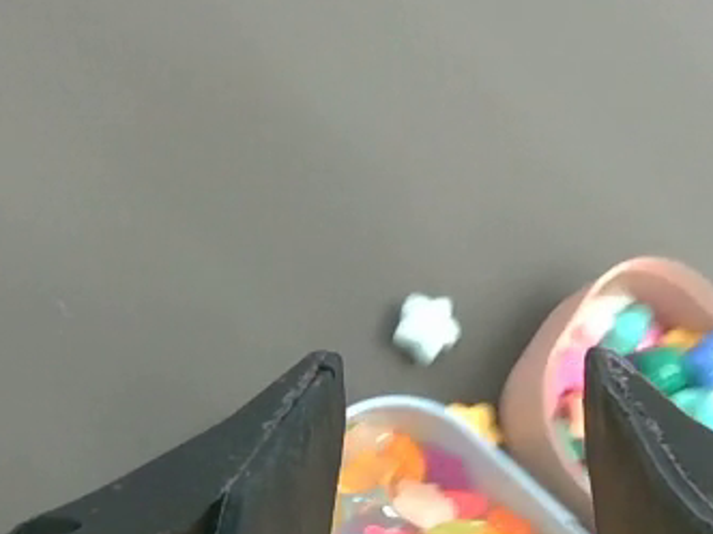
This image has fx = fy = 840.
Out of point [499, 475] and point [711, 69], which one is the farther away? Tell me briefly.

It's point [711, 69].

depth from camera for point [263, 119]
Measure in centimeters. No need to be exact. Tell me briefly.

Close to 33 cm.

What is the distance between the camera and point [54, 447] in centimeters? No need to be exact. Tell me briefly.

That's 26 cm.

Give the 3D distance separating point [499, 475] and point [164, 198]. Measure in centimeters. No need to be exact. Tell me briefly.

Close to 15 cm.

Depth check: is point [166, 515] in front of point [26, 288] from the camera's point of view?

Yes

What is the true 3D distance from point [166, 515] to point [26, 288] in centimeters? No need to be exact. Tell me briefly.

Just about 21 cm.

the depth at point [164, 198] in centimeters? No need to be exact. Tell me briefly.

30 cm from the camera.

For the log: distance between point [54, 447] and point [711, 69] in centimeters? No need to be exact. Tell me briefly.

Estimated: 37 cm.

